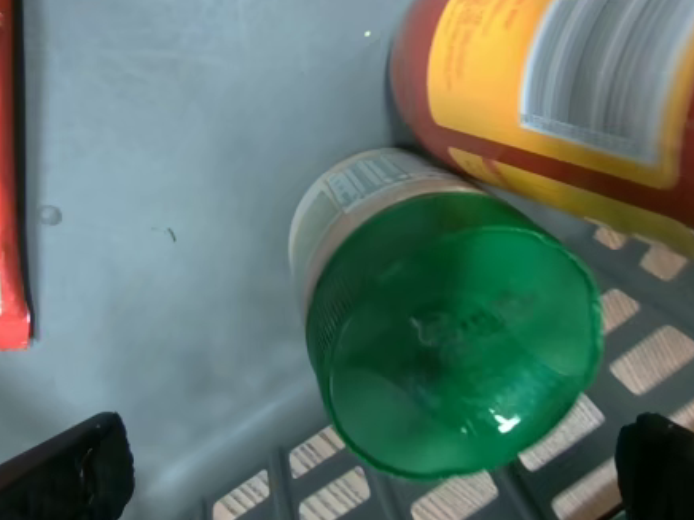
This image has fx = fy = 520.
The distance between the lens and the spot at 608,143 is 0.082 meters.
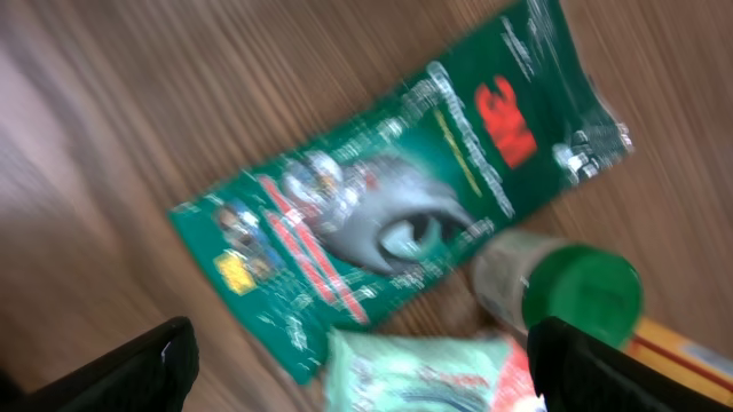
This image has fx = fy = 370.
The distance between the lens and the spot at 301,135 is 0.240 meters.
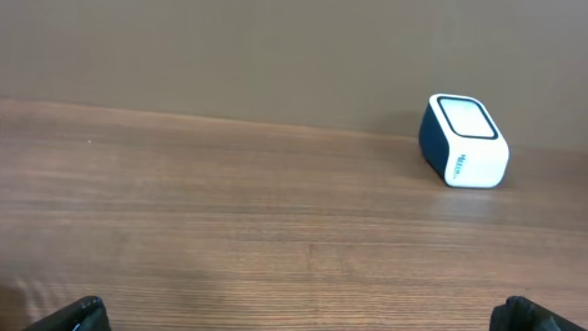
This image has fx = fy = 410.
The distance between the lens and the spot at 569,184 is 0.584 meters.
